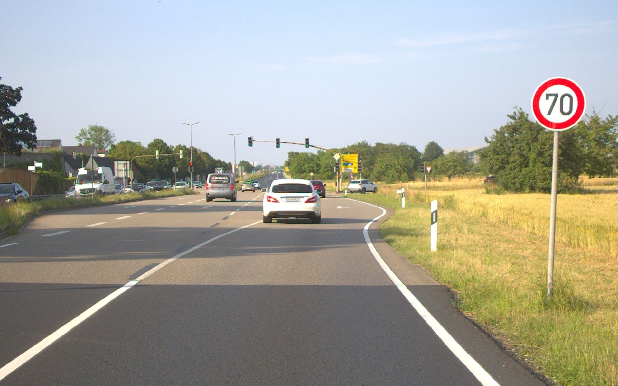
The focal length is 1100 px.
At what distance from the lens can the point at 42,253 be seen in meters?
20.8

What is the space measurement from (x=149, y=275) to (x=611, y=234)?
37.2 feet

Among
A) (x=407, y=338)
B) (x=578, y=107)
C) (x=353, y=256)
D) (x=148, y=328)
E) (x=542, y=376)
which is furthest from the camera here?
(x=353, y=256)

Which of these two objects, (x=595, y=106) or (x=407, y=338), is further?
(x=595, y=106)

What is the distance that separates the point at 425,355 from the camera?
30.5 feet

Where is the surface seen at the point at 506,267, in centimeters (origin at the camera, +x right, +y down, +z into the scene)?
(324, 127, 1794)

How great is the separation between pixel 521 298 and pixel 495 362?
160 inches

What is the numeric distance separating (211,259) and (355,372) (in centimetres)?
1155

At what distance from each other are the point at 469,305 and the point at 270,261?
21.6 ft

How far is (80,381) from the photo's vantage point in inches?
321

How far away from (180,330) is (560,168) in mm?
58925

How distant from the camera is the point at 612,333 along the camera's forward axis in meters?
10.4

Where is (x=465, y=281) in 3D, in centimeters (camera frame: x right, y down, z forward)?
(217, 126, 1510)

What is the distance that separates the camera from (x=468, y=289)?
14.7 metres

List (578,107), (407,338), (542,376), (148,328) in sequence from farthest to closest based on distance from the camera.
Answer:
(578,107), (148,328), (407,338), (542,376)

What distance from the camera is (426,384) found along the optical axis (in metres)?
8.24

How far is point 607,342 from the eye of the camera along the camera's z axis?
32.3 ft

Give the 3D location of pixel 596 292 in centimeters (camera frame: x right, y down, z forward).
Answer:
(374, 133, 1424)

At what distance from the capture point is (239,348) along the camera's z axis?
386 inches

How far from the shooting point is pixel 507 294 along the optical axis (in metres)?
14.1

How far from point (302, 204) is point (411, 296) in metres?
20.2

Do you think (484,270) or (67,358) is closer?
(67,358)

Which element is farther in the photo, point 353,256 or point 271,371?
point 353,256
